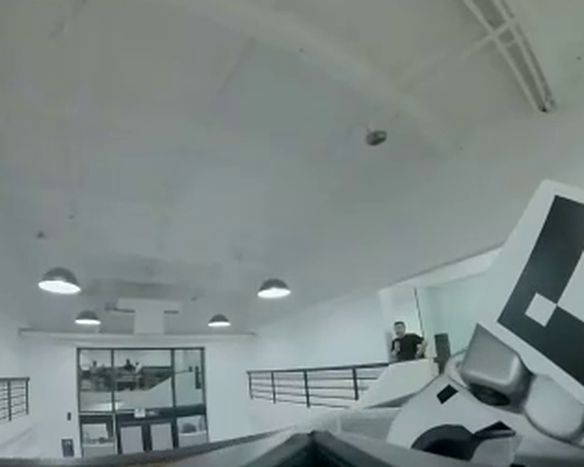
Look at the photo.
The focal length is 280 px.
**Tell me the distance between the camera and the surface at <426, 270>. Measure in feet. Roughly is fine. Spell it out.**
Twelve feet.

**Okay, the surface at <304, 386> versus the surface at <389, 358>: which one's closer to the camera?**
The surface at <389, 358>.

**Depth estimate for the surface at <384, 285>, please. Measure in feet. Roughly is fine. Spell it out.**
Thirteen feet.

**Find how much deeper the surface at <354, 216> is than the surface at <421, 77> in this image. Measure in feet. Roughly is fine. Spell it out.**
Seven feet.

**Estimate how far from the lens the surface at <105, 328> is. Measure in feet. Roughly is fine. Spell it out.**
Nineteen feet.

